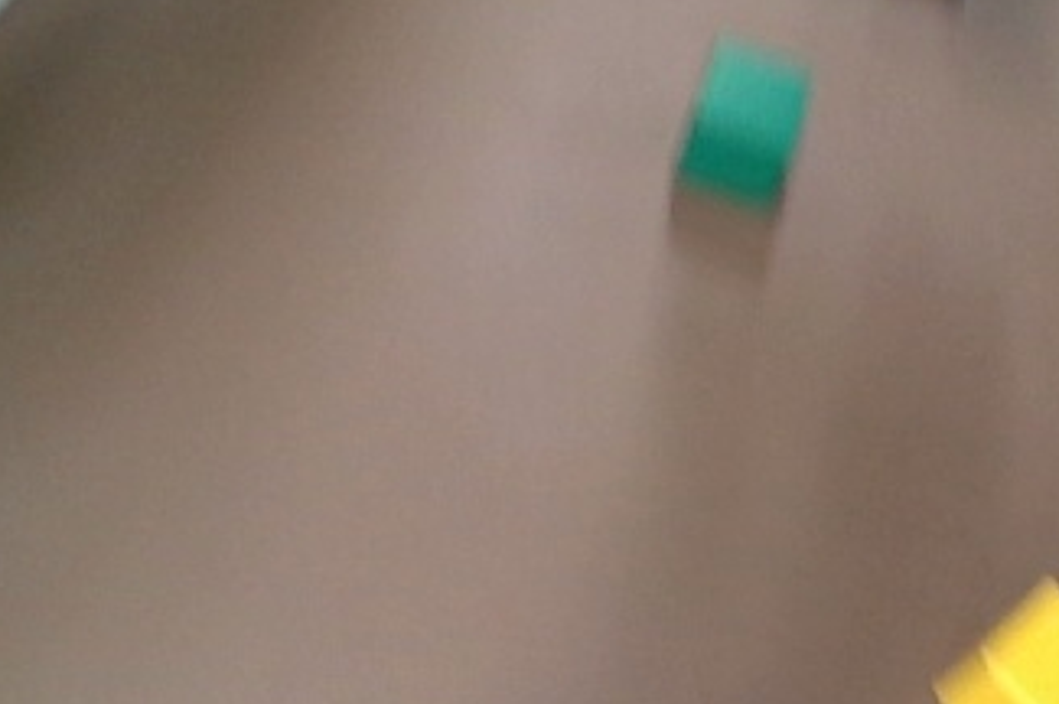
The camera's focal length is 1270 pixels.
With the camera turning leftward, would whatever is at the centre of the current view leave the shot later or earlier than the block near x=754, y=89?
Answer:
Later.
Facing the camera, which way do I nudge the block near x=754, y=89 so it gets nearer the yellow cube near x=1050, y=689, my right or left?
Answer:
Left.
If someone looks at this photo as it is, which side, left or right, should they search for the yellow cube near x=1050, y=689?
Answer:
Right.
